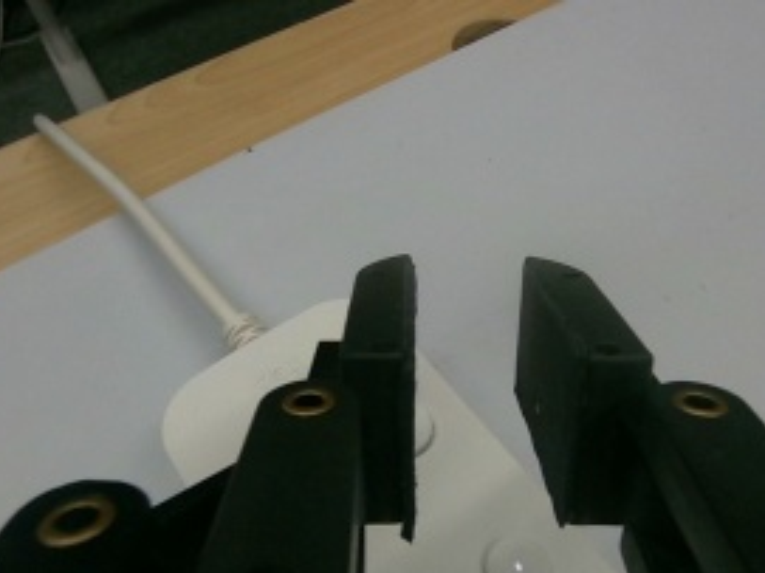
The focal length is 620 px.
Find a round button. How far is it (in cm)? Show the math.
Position in the image: (517, 568)
Edges: (484, 571), (551, 571)
Size in pixels = 551 - 484 = 67 px
Real size ≈ 1.5 cm
Distance = focal length × real size / size in pixels = 620 × 1.5 / 67 = 13.9 cm
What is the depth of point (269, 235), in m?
0.229
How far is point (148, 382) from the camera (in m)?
0.196
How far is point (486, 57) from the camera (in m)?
0.287
